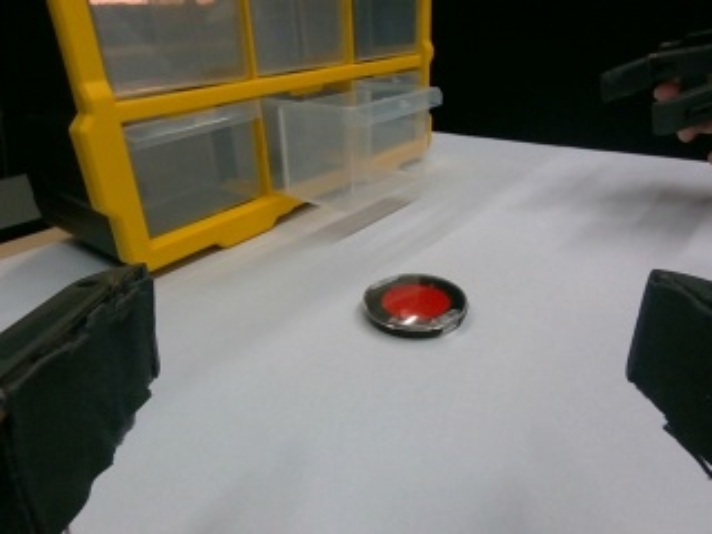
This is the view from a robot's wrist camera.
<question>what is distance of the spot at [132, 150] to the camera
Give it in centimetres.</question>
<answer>31 centimetres</answer>
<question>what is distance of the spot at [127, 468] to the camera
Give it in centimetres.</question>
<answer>20 centimetres</answer>
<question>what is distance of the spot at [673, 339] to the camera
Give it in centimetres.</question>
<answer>8 centimetres</answer>
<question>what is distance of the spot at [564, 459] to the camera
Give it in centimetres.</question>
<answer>19 centimetres</answer>
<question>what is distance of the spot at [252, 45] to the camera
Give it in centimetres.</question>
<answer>37 centimetres</answer>
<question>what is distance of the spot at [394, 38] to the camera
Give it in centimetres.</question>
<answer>51 centimetres</answer>
